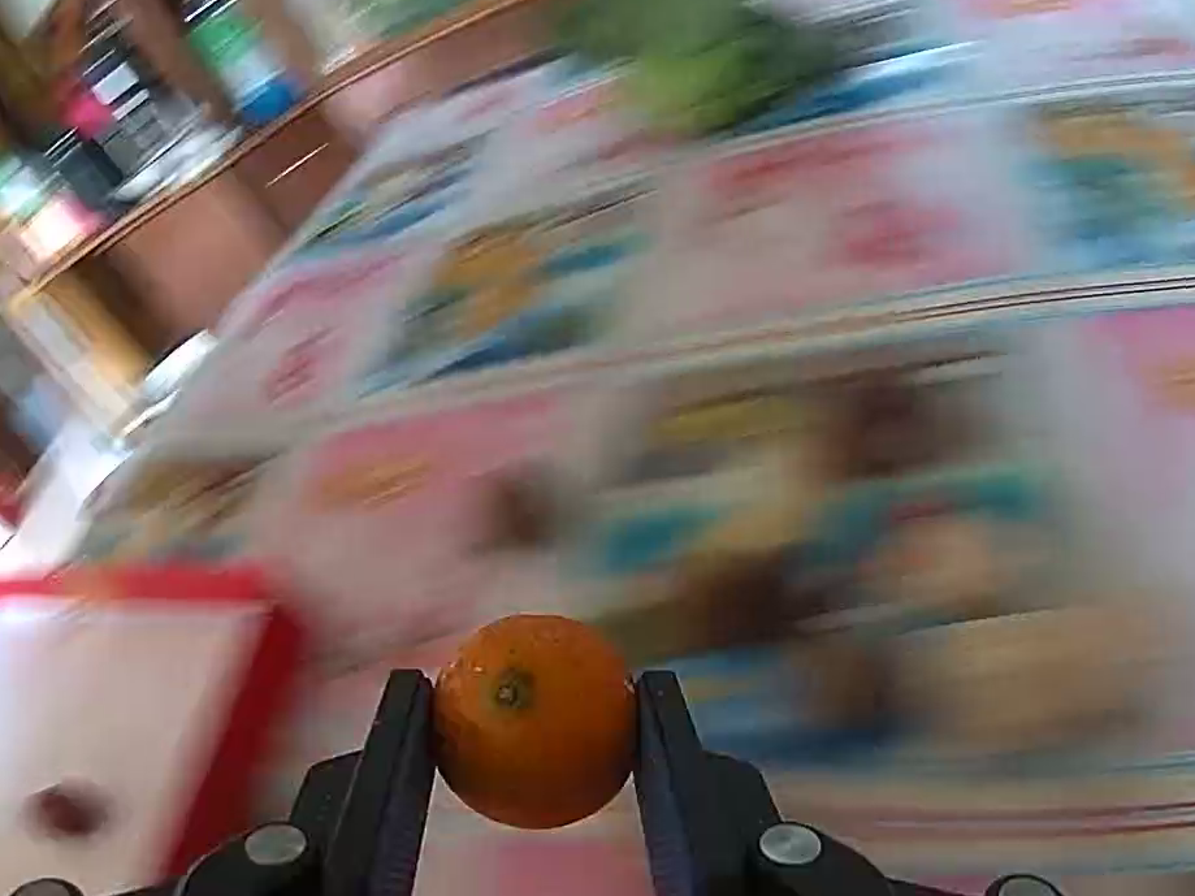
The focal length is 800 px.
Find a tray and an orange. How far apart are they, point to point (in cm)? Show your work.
Tray: pixel (267, 648), depth ≈ 23.0 cm
Orange: pixel (533, 741), depth ≈ 10.2 cm
Difference across the image ≈ 8.2 cm
Depth difference = 23.0 - 10.2 = 12.8 cm
Straight-line distance = √(difference across the image² + depth difference²) = √(8.2² + 12.8²) = 15.2 cm
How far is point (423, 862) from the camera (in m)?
0.177
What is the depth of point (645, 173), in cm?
36.3
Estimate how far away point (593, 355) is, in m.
0.281
